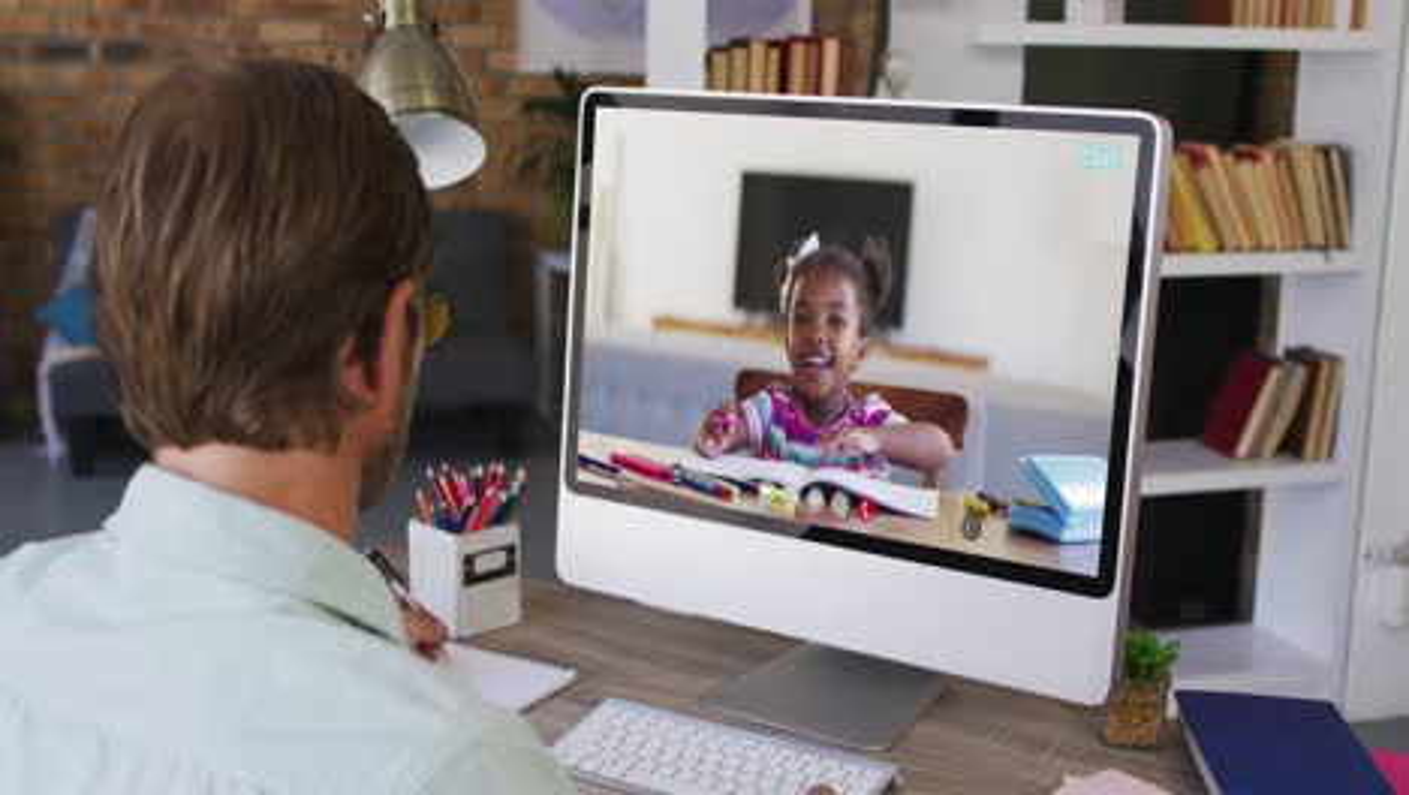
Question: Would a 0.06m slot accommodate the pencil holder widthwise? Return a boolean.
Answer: false

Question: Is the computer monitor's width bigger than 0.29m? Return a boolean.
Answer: true

